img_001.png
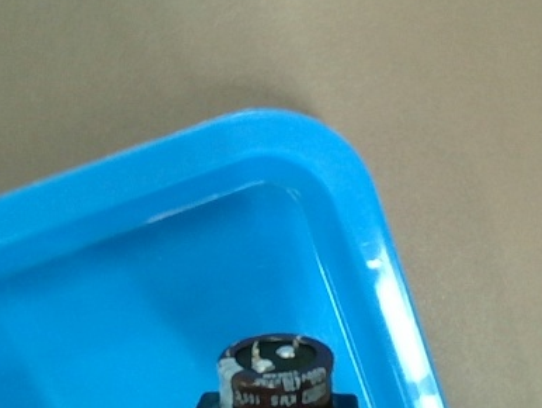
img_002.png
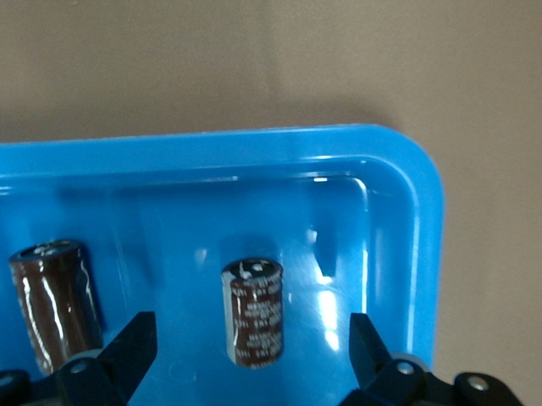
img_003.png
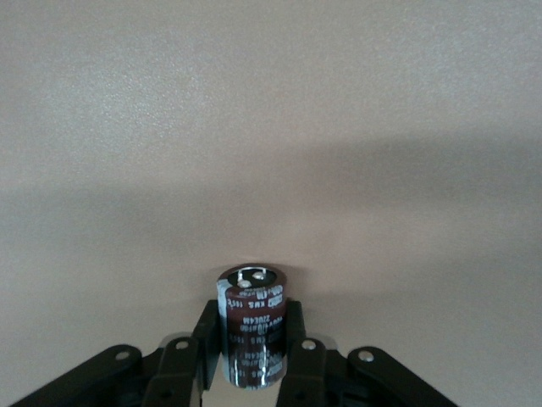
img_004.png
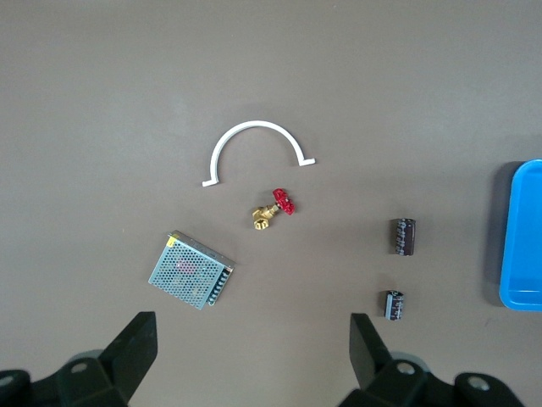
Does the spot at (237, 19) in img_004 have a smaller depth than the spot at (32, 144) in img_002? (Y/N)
N.

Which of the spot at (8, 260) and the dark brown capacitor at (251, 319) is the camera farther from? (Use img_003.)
spot at (8, 260)

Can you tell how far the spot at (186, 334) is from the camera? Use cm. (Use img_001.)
20.5

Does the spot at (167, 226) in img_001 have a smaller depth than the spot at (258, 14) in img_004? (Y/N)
Y.

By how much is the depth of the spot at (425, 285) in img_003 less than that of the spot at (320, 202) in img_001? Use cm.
2.8

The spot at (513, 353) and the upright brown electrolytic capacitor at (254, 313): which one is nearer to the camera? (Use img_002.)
upright brown electrolytic capacitor at (254, 313)

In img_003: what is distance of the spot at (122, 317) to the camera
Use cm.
17.1

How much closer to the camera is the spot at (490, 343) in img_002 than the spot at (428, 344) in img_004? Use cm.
43.5

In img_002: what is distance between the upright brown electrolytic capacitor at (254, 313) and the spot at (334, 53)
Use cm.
12.7

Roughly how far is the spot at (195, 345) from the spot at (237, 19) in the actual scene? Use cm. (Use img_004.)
60.6

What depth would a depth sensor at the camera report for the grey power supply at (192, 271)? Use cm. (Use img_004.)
59.3

